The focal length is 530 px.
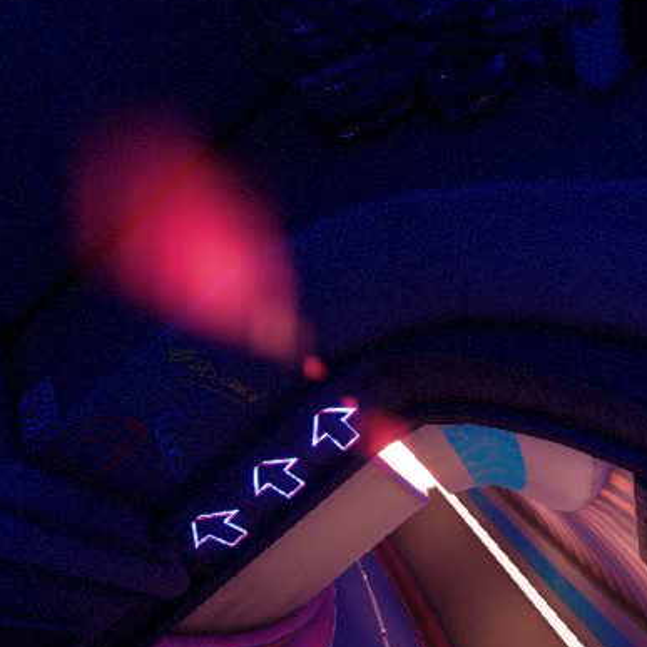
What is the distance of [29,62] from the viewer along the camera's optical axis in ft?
24.7

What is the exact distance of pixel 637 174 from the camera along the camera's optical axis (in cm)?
479

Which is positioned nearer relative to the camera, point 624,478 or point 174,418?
point 174,418

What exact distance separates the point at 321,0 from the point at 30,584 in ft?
27.4

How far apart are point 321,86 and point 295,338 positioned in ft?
10.9

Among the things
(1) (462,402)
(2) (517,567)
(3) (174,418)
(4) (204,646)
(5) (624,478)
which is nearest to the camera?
(3) (174,418)

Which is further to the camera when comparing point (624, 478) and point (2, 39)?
point (624, 478)

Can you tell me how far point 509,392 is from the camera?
8.54m

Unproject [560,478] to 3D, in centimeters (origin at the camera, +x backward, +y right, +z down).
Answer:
(-1216, 562, 371)

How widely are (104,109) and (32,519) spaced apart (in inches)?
228

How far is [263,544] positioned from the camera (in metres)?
9.98

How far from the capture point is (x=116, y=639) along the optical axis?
9711 millimetres

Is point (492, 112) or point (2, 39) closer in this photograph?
point (492, 112)

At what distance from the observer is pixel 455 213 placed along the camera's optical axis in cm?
610

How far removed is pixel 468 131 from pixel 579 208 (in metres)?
1.62

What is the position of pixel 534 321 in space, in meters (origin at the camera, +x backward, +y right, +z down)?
(-7.22, 2.85, 0.01)

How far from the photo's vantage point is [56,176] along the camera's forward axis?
828cm

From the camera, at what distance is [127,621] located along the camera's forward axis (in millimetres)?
9590

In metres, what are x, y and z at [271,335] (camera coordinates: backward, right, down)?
(-7.80, -0.74, 0.21)

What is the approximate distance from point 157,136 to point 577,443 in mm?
8103

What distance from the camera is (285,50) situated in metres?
6.78

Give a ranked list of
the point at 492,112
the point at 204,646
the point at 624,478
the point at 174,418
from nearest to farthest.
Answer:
1. the point at 492,112
2. the point at 174,418
3. the point at 624,478
4. the point at 204,646

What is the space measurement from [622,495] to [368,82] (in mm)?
11304
